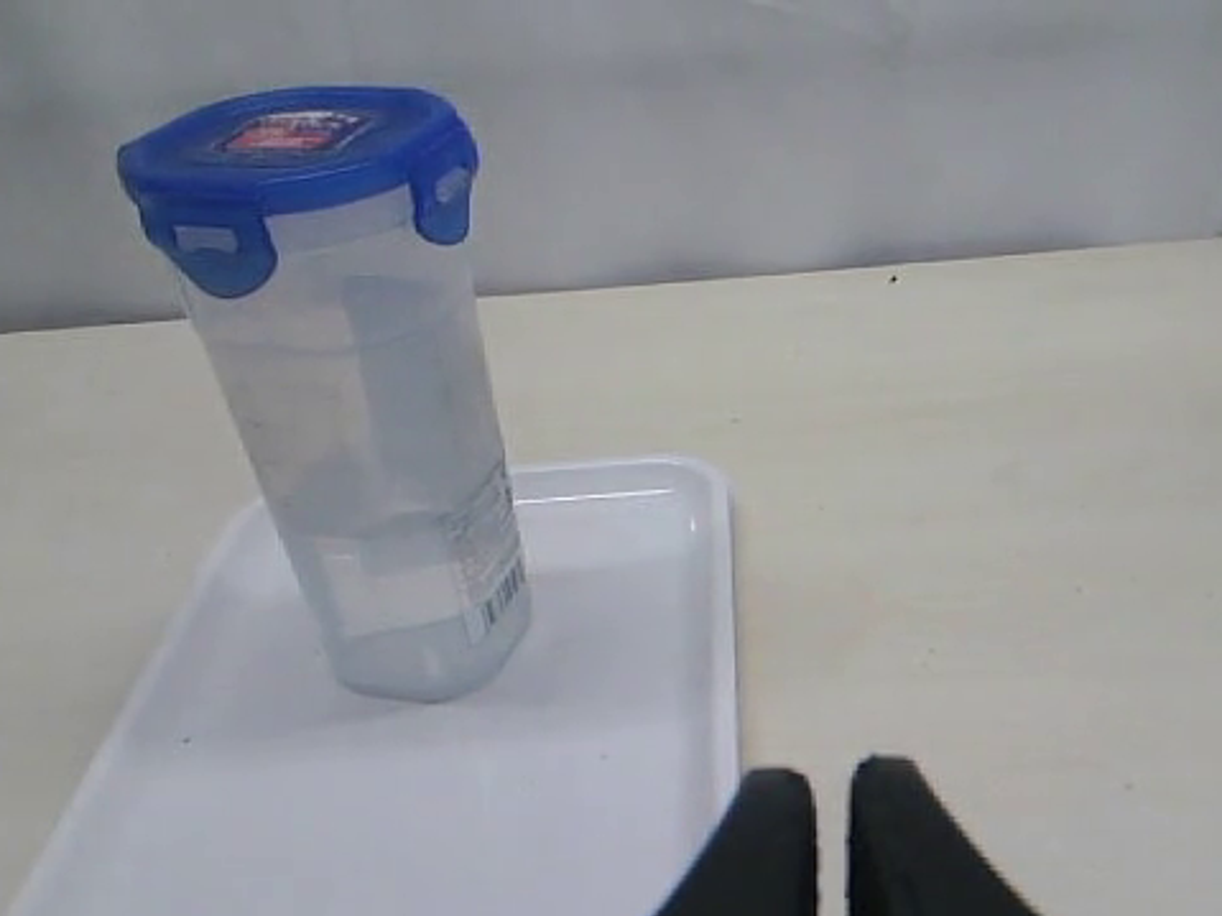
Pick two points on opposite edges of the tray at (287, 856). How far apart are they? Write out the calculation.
Real size ≈ 19.8 cm
Edges: (82, 781), (735, 726)
Size in the image = √((735 - 82)² + (781 - 726)²) = 655 px
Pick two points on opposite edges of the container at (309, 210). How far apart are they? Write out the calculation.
Real size ≈ 18.6 cm
Edges: (268, 93), (508, 653)
Size in the image = √((508 - 268)² + (653 - 93)²) = 609 px
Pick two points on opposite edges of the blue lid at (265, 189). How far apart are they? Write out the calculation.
Real size ≈ 8.2 cm
Edges: (143, 220), (470, 139)
Size in the image = √((470 - 143)² + (220 - 139)²) = 337 px
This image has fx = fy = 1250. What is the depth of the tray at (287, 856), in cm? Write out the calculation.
Distance from the camera = focal length × real size / size in the image = 1250 × 19.8 / 655 = 37.8 cm
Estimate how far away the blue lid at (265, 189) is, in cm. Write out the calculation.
Distance from the camera = focal length × real size / size in the image = 1250 × 8.2 / 337 = 30.4 cm
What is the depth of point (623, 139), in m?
0.662
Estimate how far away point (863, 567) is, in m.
0.470
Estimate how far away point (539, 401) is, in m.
0.595
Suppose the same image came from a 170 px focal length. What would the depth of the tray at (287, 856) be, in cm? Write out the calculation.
Distance from the camera = focal length × real size / size in the image = 170 × 19.8 / 655 = 5.1 cm
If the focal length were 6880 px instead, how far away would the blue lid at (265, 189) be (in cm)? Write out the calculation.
Distance from the camera = focal length × real size / size in the image = 6880 × 8.2 / 337 = 167.4 cm
